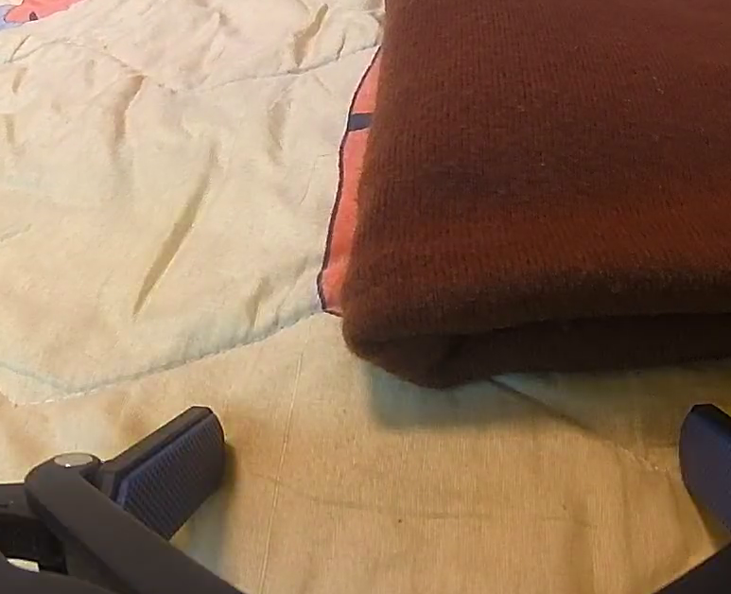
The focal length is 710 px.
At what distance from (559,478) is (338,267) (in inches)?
3.16

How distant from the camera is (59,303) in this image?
0.183 meters

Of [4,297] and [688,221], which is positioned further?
[4,297]

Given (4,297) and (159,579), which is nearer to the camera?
(159,579)

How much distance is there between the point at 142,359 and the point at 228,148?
0.089 m

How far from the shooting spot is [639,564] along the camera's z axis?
0.405 feet

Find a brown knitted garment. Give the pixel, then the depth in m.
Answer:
(670, 148), 0.159 m

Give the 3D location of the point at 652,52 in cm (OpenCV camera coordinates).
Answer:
(8.3, -7.1, 18.6)

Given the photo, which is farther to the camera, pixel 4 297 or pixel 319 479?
pixel 4 297

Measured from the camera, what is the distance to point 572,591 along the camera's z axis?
0.122m

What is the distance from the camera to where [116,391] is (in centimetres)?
16.3

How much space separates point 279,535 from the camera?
13.6cm

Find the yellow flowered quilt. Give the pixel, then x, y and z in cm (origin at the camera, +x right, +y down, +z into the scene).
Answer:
(65, 148), at (-11.0, -5.1, 23.8)

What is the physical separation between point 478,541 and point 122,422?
0.275 feet

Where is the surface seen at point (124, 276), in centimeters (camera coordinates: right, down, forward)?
(-6.7, -0.5, 18.9)

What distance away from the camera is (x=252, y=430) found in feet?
0.505

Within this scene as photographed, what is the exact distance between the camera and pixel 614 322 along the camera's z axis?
145 mm

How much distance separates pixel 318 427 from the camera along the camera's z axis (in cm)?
15.3

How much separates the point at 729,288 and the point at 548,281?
3.9 cm
